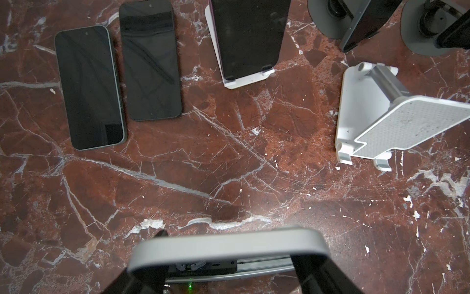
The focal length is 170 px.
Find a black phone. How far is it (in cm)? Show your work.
Location: (84, 45)
Edges: (62, 92), (118, 82)
Apparent size = √((118 − 62)² + (92 − 82)²) = 57 px
Actual size ≈ 7.4 cm
Distance = focal length × actual size / apparent size = 170 × 7.4 / 57 = 22.1 cm
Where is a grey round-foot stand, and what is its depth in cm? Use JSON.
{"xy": [333, 27], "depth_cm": 23.0}
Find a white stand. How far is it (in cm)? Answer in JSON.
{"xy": [260, 76], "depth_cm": 22.0}
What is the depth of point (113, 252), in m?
0.22
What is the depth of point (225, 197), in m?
0.23
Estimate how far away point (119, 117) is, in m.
0.22
